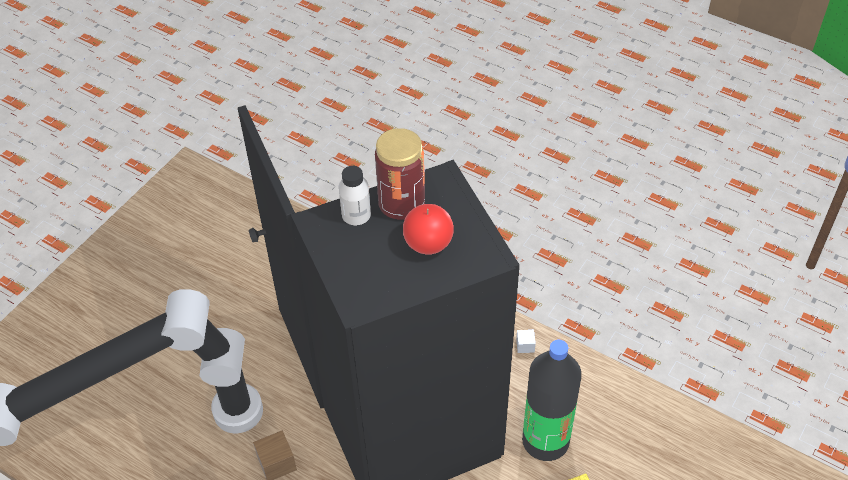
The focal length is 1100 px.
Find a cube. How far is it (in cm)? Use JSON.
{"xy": [275, 455], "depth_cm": 196.5}
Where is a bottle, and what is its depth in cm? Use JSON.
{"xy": [551, 402], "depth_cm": 185.0}
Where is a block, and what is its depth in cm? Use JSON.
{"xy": [525, 341], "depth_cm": 213.6}
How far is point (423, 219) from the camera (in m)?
1.546
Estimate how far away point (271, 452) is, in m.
1.969
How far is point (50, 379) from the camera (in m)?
1.786
